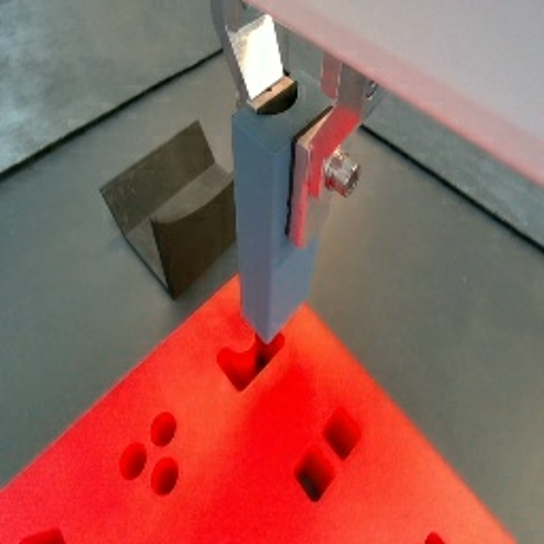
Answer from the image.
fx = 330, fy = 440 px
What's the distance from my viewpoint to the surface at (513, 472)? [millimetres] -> 236 millimetres
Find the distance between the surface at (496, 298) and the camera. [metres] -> 0.306 metres
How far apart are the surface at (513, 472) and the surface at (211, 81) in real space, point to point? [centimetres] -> 46.8 centimetres
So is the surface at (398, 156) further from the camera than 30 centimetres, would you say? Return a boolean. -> true
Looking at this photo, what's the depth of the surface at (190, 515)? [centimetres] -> 17.5 centimetres
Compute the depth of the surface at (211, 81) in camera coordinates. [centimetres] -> 47.3 centimetres
